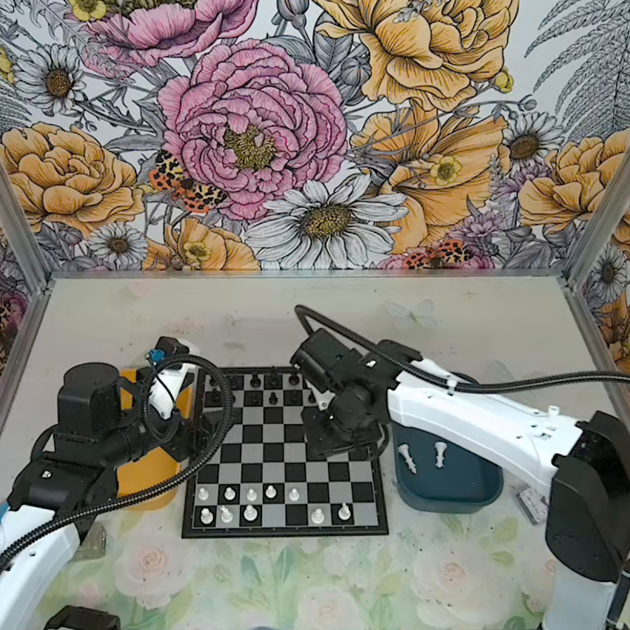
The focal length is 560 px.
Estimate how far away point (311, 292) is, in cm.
121.8
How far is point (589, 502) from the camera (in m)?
0.463
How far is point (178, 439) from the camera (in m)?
0.673
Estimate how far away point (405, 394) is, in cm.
57.8
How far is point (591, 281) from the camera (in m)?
1.234
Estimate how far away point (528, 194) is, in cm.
112.7
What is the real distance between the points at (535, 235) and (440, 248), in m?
0.199
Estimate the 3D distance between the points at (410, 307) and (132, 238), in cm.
61.1
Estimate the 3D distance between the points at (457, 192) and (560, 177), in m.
0.200
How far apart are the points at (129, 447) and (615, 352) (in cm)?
99.7
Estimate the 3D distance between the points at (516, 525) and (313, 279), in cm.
64.2
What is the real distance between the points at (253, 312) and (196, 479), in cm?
38.9
